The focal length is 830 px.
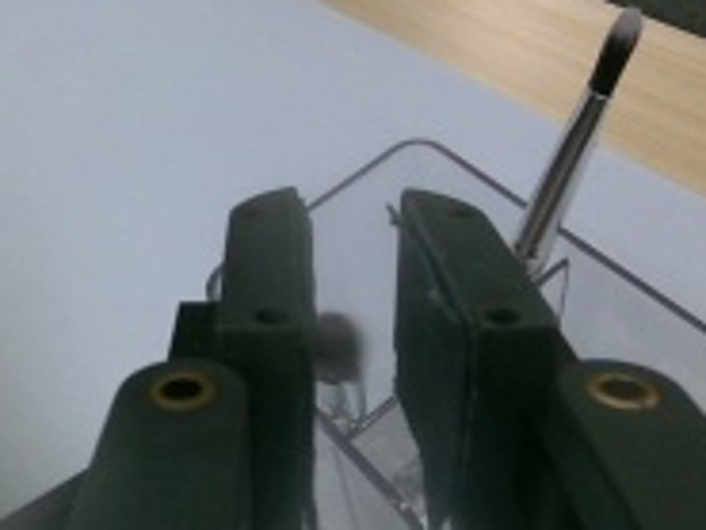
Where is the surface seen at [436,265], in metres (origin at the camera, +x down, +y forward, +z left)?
(0.000, 0.087, -0.008)

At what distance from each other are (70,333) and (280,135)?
114 mm

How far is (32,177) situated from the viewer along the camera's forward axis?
13.17 inches

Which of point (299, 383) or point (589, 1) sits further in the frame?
point (589, 1)

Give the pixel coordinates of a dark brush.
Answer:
[337,345]

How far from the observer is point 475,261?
8.8 centimetres

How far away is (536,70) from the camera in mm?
374

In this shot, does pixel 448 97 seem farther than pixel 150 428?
Yes

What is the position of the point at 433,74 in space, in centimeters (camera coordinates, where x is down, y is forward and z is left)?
(-8.0, 34.7, -3.3)

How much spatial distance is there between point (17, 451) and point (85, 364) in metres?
0.035

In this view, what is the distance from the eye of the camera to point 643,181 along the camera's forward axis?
0.299 meters

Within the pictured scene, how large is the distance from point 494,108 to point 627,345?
18.5cm

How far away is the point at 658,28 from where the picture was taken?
0.382 meters

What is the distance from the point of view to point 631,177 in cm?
30.1

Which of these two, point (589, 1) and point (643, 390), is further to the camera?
point (589, 1)

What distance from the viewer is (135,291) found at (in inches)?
11.48

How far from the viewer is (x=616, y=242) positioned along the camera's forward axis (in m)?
0.284

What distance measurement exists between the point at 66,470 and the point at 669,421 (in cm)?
22.2
